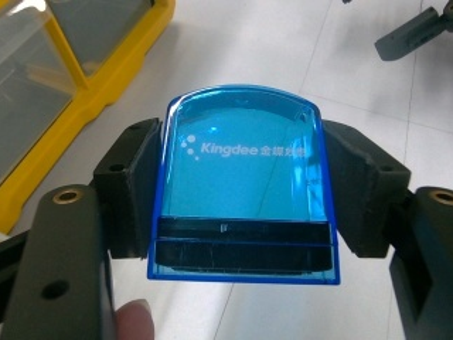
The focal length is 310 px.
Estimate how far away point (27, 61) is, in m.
0.20
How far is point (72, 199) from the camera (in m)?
0.07
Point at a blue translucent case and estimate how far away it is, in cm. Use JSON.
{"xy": [245, 230], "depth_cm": 7.7}
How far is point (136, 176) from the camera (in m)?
0.08
